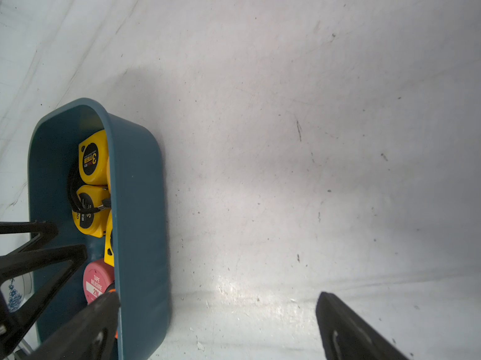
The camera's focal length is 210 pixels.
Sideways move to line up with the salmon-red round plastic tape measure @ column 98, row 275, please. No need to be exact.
Left by 138 millimeters
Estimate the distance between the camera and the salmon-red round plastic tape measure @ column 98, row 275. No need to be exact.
239 millimeters
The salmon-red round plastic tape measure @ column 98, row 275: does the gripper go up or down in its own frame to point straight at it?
Down
